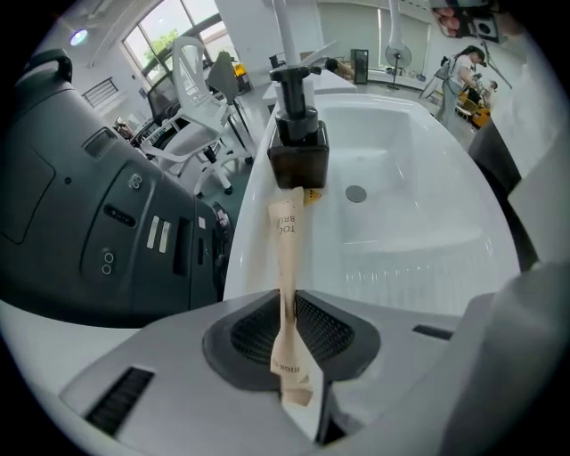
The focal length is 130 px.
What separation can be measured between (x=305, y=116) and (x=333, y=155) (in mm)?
329

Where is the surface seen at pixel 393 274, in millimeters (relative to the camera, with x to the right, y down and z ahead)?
(238, 109, 246)

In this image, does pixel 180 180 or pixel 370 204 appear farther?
pixel 180 180

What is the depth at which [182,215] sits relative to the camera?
414mm

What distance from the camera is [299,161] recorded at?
141mm

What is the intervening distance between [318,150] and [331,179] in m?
0.26

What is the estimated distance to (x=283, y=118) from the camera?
0.11 m

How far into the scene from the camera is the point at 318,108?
300 mm

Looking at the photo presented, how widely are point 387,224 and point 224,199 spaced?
2.998 ft

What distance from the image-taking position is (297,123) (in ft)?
0.37

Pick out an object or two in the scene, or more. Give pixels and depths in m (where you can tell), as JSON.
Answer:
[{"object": "tan paper-wrapped toothbrush packet", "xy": [289, 259]}, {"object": "black copier", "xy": [90, 206]}, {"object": "black soap dispenser", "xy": [298, 150], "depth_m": 0.130}]

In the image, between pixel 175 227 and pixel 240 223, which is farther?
pixel 175 227

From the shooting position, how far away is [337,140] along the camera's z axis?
0.36m

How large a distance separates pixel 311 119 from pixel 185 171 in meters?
1.77

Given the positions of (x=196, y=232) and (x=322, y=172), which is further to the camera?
(x=196, y=232)

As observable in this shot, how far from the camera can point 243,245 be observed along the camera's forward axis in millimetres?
141

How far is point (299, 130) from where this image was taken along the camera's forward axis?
0.12m

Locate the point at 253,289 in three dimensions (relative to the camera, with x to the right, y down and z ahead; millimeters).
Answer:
(-33, 63, 124)
